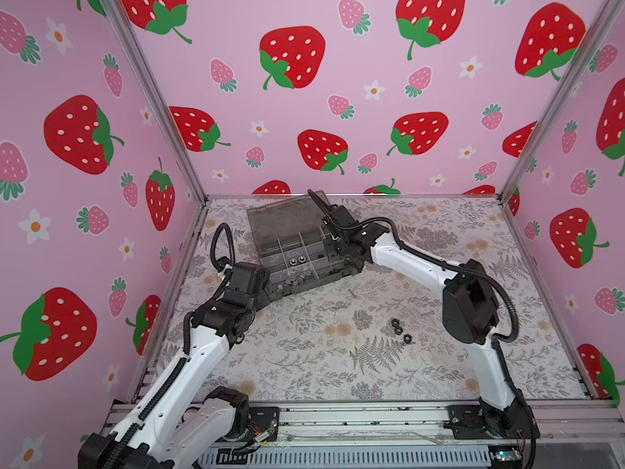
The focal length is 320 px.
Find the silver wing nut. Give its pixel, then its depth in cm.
(292, 282), 98.2 cm
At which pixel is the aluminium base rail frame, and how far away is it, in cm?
(304, 435), 74.4 cm
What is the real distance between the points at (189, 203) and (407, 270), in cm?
92.0
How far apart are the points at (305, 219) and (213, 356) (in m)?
0.711
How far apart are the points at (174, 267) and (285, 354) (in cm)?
51.4
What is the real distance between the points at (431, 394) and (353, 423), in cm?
20.7
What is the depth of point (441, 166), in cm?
117.6
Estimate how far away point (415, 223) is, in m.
1.167
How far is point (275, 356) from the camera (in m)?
0.859
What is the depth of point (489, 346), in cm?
58.1
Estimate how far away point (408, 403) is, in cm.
78.7
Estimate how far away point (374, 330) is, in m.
0.903
